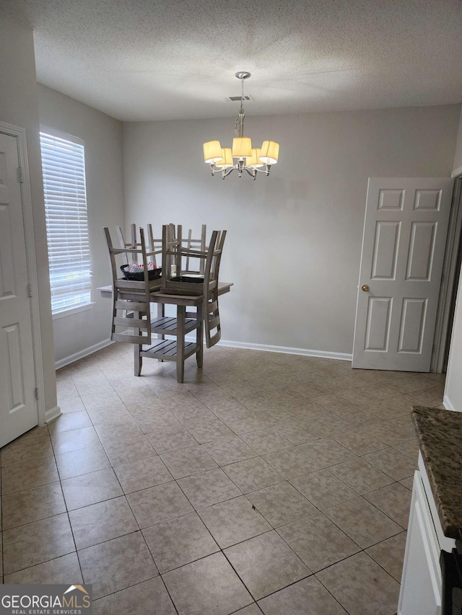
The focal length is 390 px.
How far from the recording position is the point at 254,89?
352 cm

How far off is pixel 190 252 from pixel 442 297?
2.67m

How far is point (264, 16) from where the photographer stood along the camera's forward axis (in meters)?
2.27

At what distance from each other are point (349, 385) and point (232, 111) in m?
3.16

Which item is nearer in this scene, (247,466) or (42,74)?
(247,466)

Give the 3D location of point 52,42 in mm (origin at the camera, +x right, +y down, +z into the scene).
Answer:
(-1244, -1844, 2693)

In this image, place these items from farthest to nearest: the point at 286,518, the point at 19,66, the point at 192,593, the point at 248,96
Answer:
the point at 248,96 > the point at 19,66 > the point at 286,518 > the point at 192,593

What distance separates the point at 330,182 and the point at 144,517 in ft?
12.0

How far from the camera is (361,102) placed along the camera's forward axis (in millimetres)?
3770

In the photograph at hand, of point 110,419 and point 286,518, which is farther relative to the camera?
point 110,419

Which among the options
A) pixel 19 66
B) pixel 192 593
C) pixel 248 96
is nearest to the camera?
pixel 192 593

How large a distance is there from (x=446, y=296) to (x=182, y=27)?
11.2 ft

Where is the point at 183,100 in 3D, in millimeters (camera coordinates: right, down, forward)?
(-472, -2070, 3865)

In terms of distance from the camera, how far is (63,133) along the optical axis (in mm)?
3830

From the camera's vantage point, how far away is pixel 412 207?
3842 mm

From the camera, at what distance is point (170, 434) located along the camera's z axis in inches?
112

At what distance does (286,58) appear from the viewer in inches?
112

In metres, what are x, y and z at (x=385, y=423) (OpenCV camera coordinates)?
(1.22, 0.92, 3.07)

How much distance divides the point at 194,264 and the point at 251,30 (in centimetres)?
275

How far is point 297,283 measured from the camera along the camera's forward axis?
4551 mm

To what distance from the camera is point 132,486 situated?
2262 mm

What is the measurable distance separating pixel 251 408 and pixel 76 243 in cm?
256

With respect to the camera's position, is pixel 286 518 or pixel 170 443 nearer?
pixel 286 518
